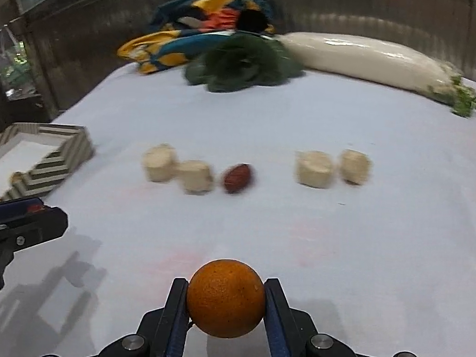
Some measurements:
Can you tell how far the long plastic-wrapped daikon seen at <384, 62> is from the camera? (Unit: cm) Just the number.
32
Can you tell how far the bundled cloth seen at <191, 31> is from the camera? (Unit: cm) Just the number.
47
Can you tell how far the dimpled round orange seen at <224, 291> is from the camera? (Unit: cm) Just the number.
10
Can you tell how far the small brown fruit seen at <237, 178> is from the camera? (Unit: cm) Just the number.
22
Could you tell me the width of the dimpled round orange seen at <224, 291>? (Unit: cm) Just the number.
3
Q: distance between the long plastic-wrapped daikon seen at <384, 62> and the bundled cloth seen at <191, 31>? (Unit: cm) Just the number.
36
